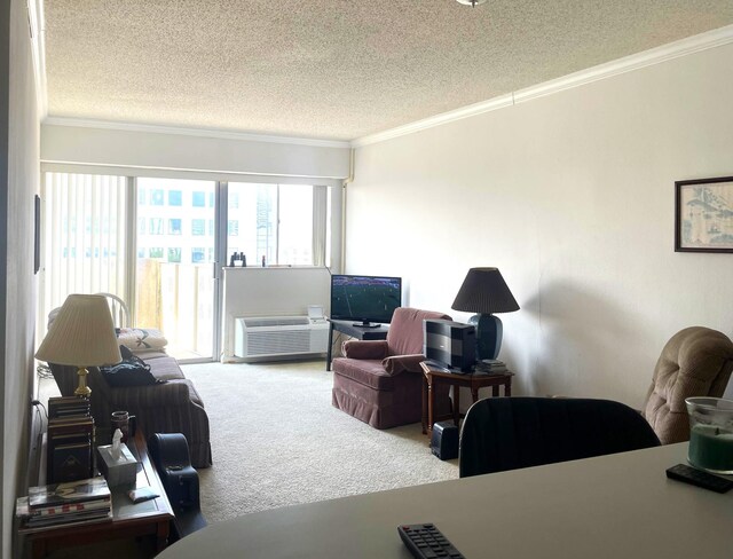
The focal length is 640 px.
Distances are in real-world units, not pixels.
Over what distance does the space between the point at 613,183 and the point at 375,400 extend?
2295mm

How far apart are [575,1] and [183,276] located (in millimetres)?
5262

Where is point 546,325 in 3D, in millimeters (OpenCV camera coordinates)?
(1301, 335, 4617)

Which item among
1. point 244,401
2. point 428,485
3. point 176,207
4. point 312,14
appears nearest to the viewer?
point 428,485

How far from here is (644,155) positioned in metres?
3.89

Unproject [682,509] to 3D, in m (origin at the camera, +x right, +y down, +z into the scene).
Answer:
(0.59, 0.43, 1.20)

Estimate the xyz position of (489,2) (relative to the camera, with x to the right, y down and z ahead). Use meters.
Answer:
(0.59, -1.33, 3.08)

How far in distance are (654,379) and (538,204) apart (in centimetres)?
174

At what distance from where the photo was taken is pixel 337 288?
6824mm

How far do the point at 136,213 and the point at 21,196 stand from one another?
4.68 meters

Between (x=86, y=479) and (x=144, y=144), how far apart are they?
4731 mm

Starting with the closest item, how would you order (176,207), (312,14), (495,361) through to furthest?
(312,14), (495,361), (176,207)

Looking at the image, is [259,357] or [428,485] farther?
[259,357]

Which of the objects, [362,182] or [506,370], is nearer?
[506,370]

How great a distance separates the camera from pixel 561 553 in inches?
39.9

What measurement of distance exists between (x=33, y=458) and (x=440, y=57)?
324 cm

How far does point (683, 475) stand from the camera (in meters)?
1.35

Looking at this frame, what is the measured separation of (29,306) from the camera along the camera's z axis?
129 inches

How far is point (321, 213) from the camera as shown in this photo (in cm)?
784

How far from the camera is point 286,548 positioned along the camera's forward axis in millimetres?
1019

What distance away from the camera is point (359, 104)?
5.41 metres

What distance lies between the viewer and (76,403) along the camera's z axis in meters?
2.84
